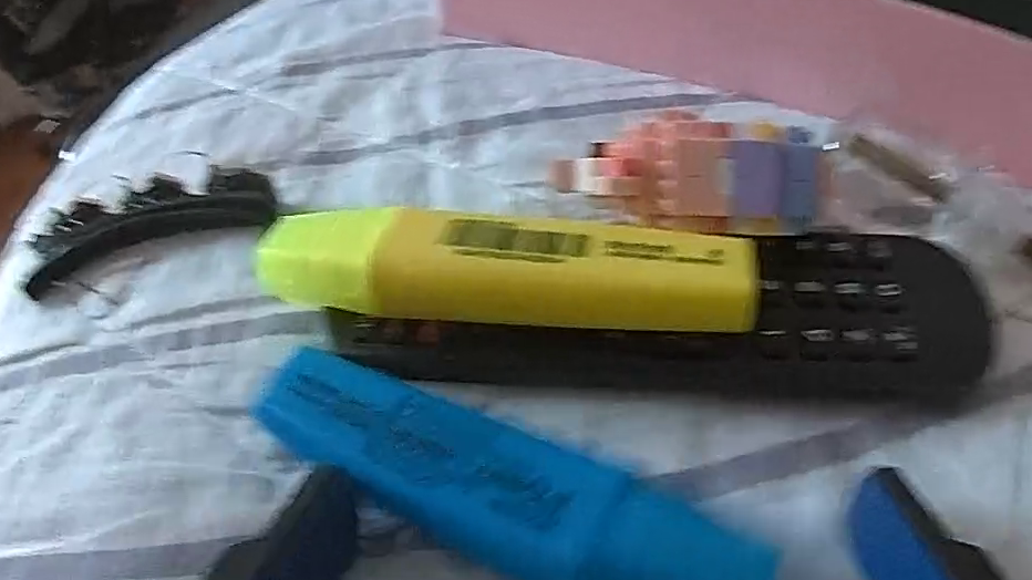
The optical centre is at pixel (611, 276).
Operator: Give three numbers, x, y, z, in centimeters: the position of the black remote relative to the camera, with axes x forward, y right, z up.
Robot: (13.1, 5.3, -0.5)
